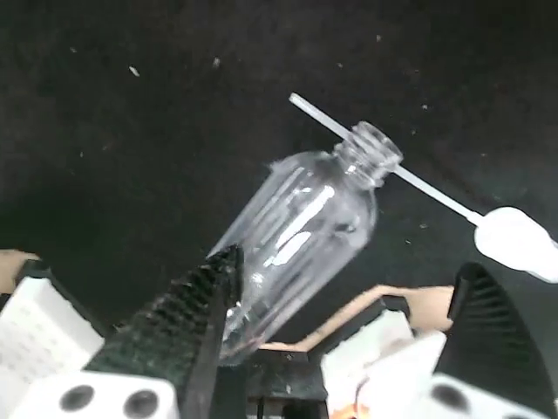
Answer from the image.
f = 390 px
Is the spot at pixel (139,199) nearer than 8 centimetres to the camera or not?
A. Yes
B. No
B. No
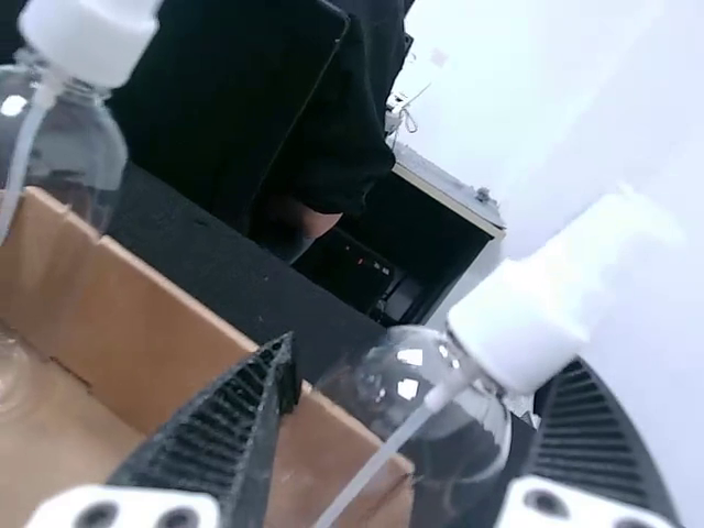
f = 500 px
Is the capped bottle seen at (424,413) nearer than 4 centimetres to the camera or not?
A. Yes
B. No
B. No
